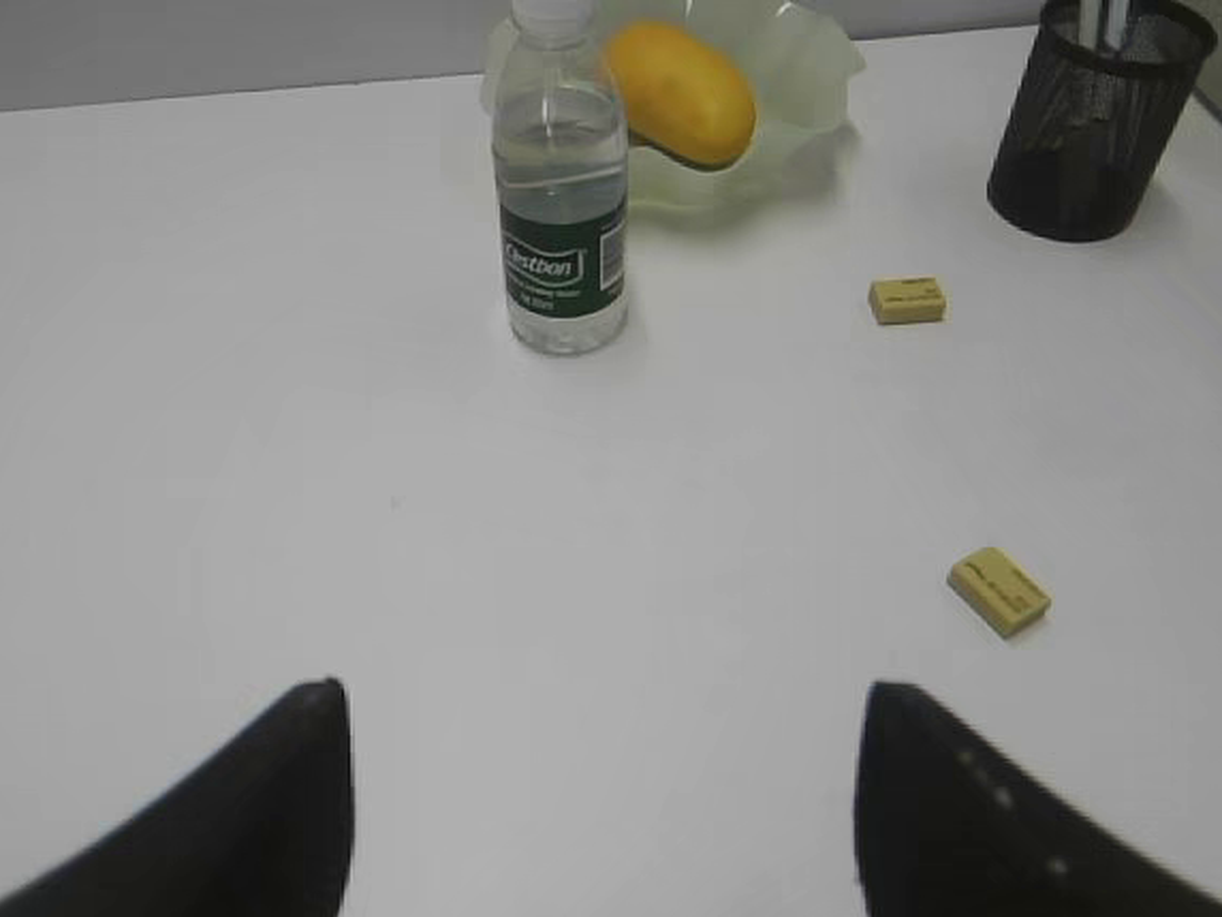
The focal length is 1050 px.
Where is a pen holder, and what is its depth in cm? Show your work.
Position in the image: (1092, 118)
Endpoints: (1025, 79), (1163, 147)
Apparent size = sqrt((1163 - 1025)^2 + (147 - 79)^2) = 154 px
True size ≈ 7.5 cm
Distance = focal length * true size / apparent size = 1050 * 7.5 / 154 = 51.1 cm
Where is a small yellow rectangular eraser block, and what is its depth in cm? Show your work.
Position in the image: (988, 578)
Endpoints: (978, 610), (1020, 568)
Apparent size = sqrt((1020 - 978)^2 + (610 - 568)^2) = 59 px
True size ≈ 2.4 cm
Distance = focal length * true size / apparent size = 1050 * 2.4 / 59 = 42.7 cm
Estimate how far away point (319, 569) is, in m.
0.427
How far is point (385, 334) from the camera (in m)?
0.523
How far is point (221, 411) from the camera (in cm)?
48.8
